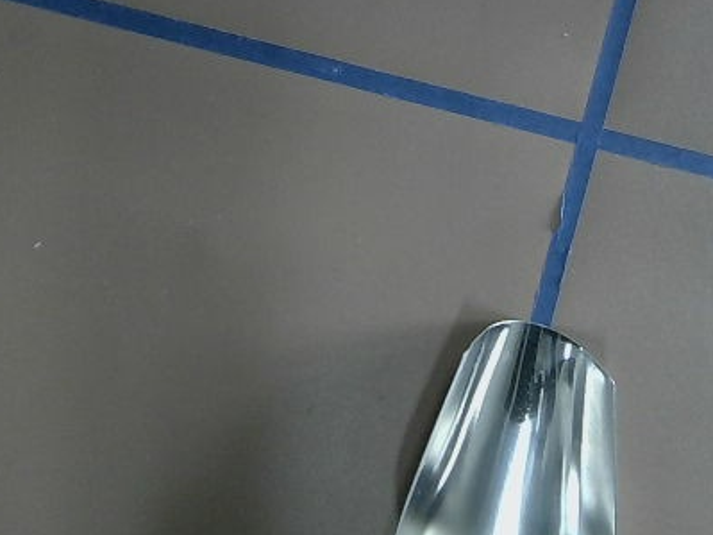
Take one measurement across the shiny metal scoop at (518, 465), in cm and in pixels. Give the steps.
Physical size ≈ 8.7 cm
Edge pixels: (420, 465), (613, 465)
Size in the image = 613 − 420 = 193 px
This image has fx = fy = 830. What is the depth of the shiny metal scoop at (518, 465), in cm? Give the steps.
Distance from the camera = focal length × physical size ÷ size in the image = 830 × 8.7 ÷ 193 = 37.4 cm
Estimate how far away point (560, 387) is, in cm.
36.5
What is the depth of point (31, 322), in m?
0.358
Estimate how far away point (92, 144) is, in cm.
35.6
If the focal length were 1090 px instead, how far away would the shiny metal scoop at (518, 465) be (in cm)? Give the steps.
Distance from the camera = focal length × physical size ÷ size in the image = 1090 × 8.7 ÷ 193 = 49.1 cm
